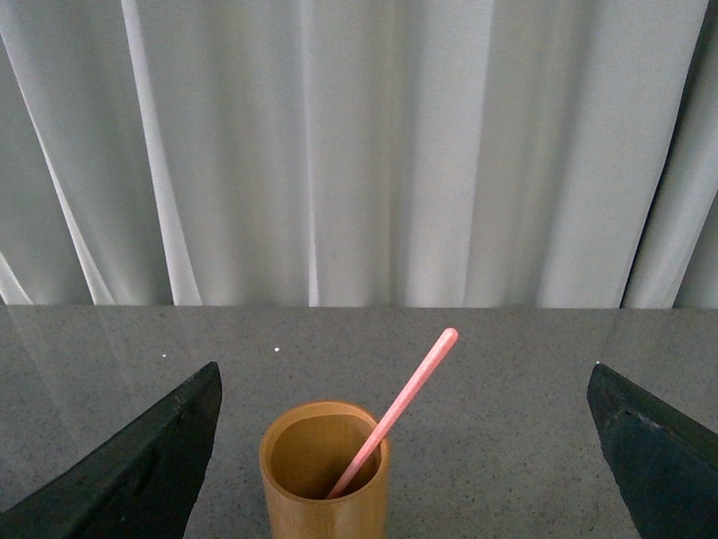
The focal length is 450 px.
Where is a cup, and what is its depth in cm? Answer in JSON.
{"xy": [310, 444], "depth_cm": 31.6}
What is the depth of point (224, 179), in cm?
57.7
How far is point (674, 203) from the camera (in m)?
0.570
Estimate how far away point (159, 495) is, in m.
0.075
